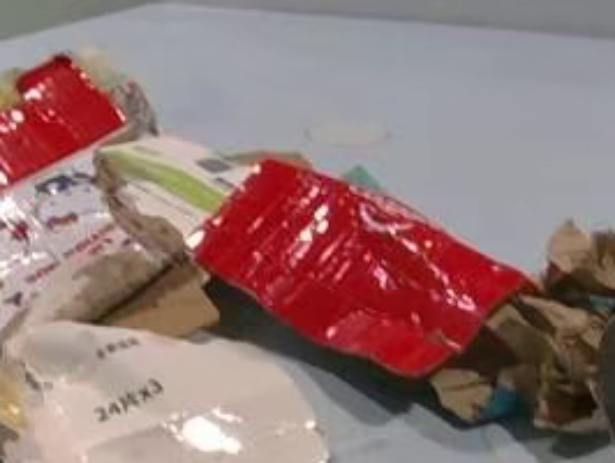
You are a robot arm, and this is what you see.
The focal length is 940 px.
The red wrapper at (345, 262) is how far from the camera? [metres] Use a full sentence. From where the picture was taken, the red wrapper at (345, 262) is about 0.316 m away.
The white paper scrap at (162, 413) is how far from the camera? [metres] Use a full sentence. From where the picture was taken, the white paper scrap at (162, 413) is about 0.256 m away.
The spot at (179, 364) is how far from the camera? [metres] Use a full sentence. From where the picture was taken, the spot at (179, 364) is about 0.270 m away.
The spot at (12, 406) is how far from the camera? [metres] Use a full sentence. From where the picture was taken, the spot at (12, 406) is about 0.231 m away.
The spot at (313, 399) is how far from the camera? [metres] Use a full sentence. From where the picture was taken, the spot at (313, 399) is about 0.291 m away.
The spot at (28, 170) is how far from the camera? [metres] Use a full sentence. From where the picture was taken, the spot at (28, 170) is about 0.364 m away.
